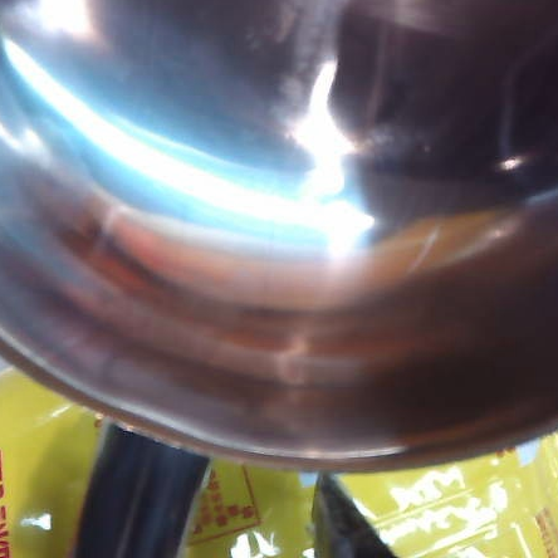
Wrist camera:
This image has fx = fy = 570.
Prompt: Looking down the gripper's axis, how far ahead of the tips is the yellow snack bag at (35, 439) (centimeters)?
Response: about 2.6 centimeters

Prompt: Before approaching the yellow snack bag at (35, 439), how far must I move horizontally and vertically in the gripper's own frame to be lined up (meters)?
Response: left: 0.029 meters, then down: 0.022 meters

